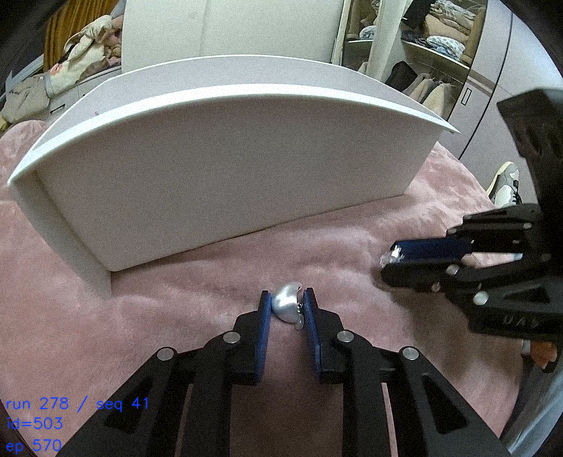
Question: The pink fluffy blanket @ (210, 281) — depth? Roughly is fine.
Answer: 12 centimetres from the camera.

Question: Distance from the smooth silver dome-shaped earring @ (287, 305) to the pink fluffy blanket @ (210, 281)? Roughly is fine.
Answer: approx 5 centimetres

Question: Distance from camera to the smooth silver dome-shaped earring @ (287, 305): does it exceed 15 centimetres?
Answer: no

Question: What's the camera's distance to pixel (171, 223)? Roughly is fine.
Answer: It's roughly 10 centimetres from the lens.

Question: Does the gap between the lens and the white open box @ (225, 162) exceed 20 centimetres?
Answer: no

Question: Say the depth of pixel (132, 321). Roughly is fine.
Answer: It's 9 centimetres away.

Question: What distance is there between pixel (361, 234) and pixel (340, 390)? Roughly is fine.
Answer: Looks like 11 centimetres.

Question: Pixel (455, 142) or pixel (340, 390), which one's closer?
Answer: Pixel (340, 390), I think.

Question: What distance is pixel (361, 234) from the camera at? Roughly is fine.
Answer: Roughly 16 centimetres.

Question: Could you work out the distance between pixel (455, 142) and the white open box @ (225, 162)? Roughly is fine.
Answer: My estimate is 159 centimetres.

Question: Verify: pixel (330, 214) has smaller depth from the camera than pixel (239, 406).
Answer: no

